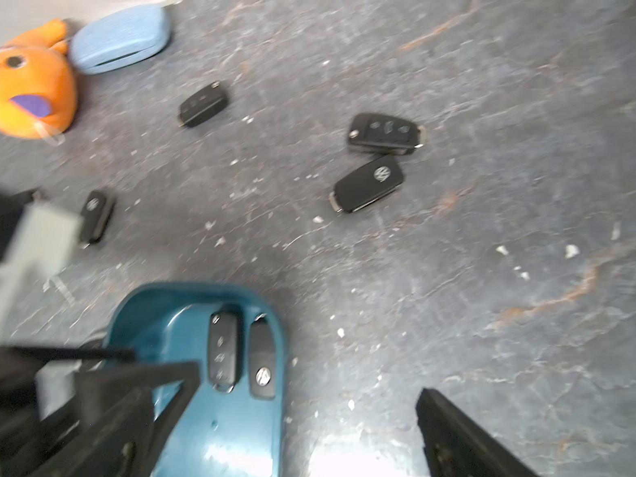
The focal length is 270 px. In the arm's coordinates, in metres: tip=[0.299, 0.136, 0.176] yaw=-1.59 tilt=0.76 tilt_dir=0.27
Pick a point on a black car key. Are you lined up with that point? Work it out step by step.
Black car key: pixel (372, 181)
Spot straight below the gripper: (337, 351)
Offset right in the image ≈ 0.039 m
Offset up in the image ≈ 0.145 m
Image right, in the arm's axes = (cos(yaw), sin(yaw)) = (cos(-1.59), sin(-1.59)) = (-0.019, -1.000)
Image up, in the arm's axes = (-sin(yaw), cos(yaw)) = (1.000, -0.019)
Move = offset right × image right + offset up × image up = 0.039 × (-0.019, -1.000) + 0.145 × (1.000, -0.019) = (0.144, -0.042) m
Target = tip + move = (0.299, 0.136) + (0.144, -0.042) = (0.443, 0.094) m
Distance to move = √(0.144² + (-0.042)²) = 0.150 m
Lined up (within 0.02 m)? 0.150 ≥ 0.02, so no
